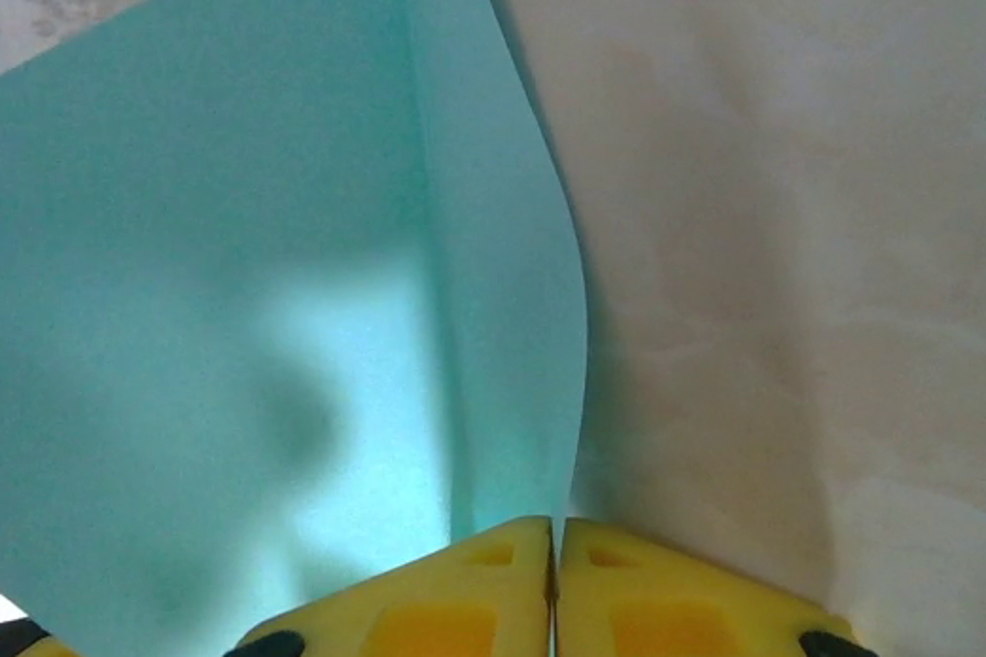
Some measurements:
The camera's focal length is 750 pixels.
Prompt: How far away along the pointing direction is the paper near <265, 330> from the gripper fingertips? No need to be exact.
Response: 1 inch

Prompt: I'm aiming for the paper near <265, 330>: left or right from here?
Response: left

